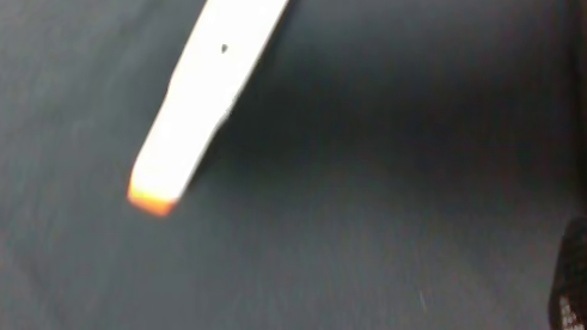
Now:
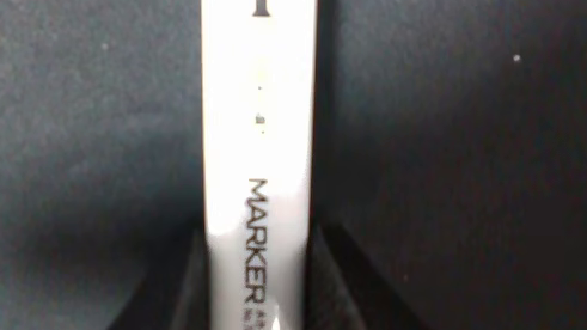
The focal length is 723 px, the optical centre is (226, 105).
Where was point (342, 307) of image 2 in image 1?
on the gripper
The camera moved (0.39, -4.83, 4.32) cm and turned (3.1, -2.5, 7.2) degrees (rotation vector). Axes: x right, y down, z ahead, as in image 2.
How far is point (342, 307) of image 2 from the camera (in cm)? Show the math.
Same point in image 1: it moves with the camera, so can't triangulate
Depth ≈ 9.2 cm
